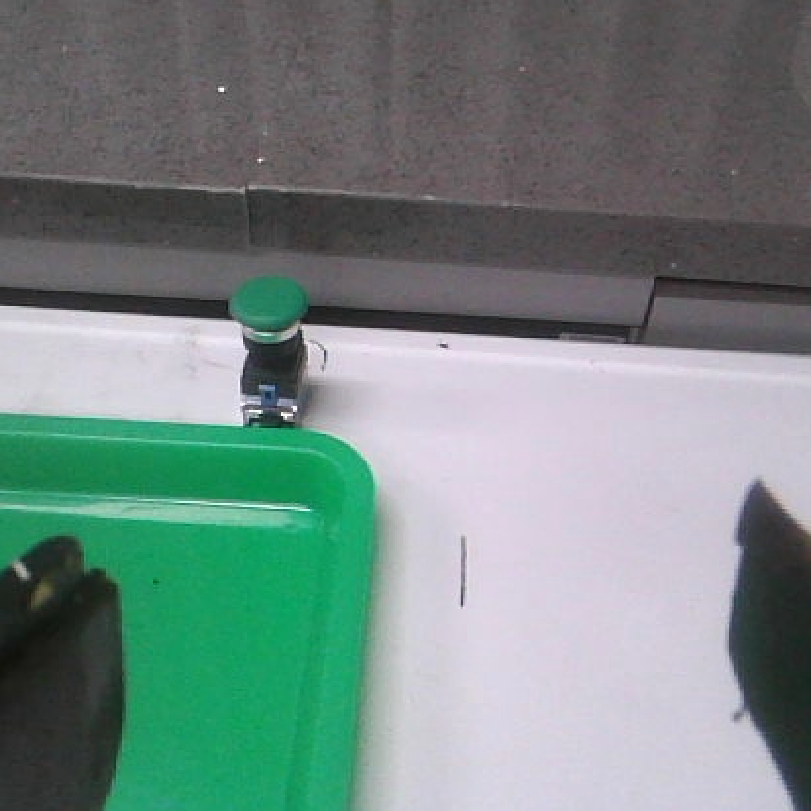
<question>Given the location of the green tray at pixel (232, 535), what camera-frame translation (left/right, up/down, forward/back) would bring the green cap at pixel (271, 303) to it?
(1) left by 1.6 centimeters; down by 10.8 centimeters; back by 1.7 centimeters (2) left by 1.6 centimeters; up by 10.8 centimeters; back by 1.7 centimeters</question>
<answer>(1)</answer>
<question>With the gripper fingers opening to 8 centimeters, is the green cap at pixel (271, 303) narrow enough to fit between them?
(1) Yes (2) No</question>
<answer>(1)</answer>
